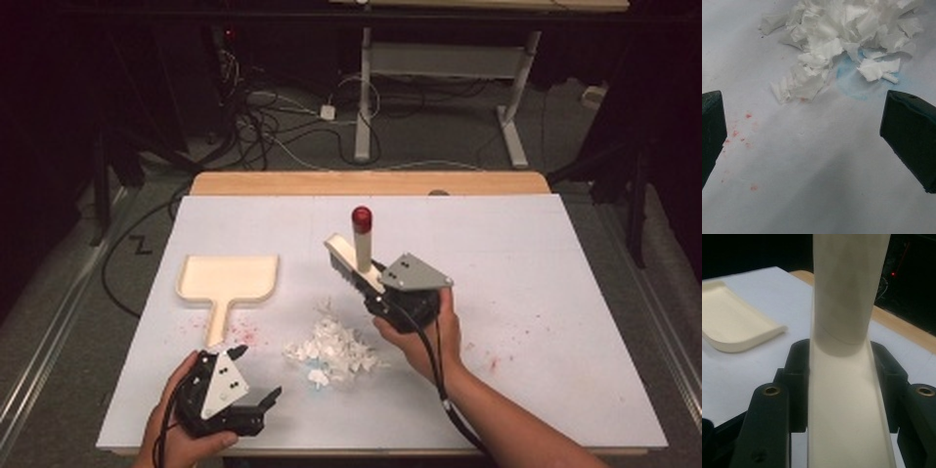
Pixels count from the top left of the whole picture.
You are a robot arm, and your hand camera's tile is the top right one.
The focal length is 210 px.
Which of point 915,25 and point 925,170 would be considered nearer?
point 925,170

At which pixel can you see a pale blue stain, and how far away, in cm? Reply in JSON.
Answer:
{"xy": [859, 83], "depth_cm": 16.7}

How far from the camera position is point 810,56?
0.189 m

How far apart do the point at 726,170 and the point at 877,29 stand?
170 mm

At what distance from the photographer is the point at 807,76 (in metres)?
0.177

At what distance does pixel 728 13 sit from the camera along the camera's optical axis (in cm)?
25.3

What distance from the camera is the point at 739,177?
0.141 meters

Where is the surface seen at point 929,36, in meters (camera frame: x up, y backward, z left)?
(0.065, -0.182, -0.088)

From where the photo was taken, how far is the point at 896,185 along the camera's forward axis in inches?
5.02

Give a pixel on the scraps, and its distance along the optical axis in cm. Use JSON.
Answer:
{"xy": [838, 33], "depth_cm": 20.0}

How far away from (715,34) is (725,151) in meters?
0.155

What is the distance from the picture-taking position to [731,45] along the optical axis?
218 millimetres

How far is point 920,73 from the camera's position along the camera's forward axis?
6.49 inches

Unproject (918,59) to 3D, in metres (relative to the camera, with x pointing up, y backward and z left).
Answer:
(0.044, -0.171, -0.075)

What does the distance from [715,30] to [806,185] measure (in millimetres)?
214

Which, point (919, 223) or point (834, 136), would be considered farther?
point (834, 136)

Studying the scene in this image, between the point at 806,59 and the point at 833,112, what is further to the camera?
the point at 806,59

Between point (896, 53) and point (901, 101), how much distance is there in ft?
0.328

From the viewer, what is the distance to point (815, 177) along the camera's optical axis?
13.5 cm
